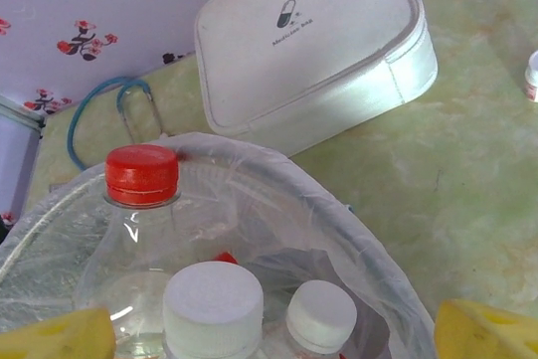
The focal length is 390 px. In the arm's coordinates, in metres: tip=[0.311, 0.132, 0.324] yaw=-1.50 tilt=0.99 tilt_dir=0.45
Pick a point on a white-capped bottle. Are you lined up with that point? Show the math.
White-capped bottle: at (212, 303)
Spot straight below the gripper: (451, 347)
Gap right in the picture ≈ -0.030 m
Gap up in the picture ≈ 0.008 m
Picture right, in the arm's axes = (cos(yaw), sin(yaw)) = (cos(-1.50), sin(-1.50)) = (0.071, -0.997)
Picture up, in the arm's axes = (-sin(yaw), cos(yaw)) = (0.997, 0.071)
Move = gap right × picture right + gap up × picture up = -0.030 × (0.071, -0.997) + 0.008 × (0.997, 0.071) = (0.006, 0.030) m
New position = tip + move = (0.311, 0.132) + (0.006, 0.030) = (0.317, 0.162) m
Distance to move = √(0.006² + 0.030²) = 0.031 m
Lined up (within 0.02 m)? 0.031 ≥ 0.02, so no
